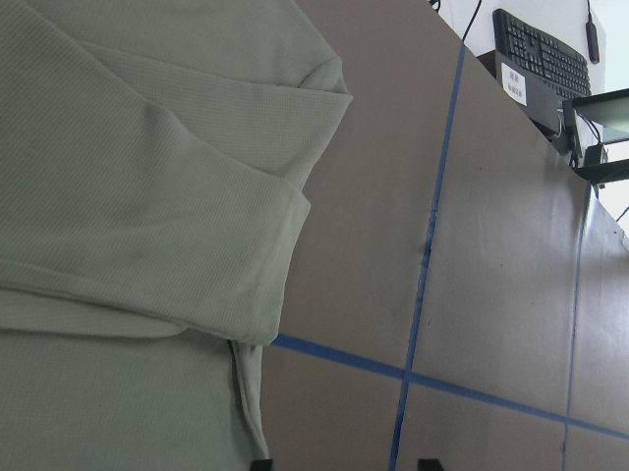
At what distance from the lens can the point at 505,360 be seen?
1.856 feet

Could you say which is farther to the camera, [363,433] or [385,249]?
[385,249]

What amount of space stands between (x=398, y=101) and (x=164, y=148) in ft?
0.855

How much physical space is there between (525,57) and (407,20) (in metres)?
0.516

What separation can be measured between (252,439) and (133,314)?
0.123 meters

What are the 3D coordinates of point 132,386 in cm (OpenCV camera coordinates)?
(-10.6, 8.6, 26.4)

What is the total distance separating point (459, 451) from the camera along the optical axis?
19.08 inches

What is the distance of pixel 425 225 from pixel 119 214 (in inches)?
12.15

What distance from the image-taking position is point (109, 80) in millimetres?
267

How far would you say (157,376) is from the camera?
275 mm

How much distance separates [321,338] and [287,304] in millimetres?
45

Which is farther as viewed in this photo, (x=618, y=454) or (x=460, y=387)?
(x=618, y=454)

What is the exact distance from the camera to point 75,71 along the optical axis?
255 millimetres

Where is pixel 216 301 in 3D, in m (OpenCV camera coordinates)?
(-0.061, 0.040, 0.286)

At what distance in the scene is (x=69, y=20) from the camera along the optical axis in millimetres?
257

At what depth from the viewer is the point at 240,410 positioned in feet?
1.019

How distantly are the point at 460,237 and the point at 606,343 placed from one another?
0.506 m

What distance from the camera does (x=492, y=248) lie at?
1.850 feet

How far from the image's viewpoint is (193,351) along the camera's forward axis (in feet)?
0.956

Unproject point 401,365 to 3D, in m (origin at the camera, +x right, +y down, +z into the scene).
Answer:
(0.081, 0.120, 0.430)

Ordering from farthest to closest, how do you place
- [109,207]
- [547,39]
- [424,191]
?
[547,39], [424,191], [109,207]

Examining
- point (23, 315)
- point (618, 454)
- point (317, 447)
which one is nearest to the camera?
point (23, 315)

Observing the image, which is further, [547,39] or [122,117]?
[547,39]
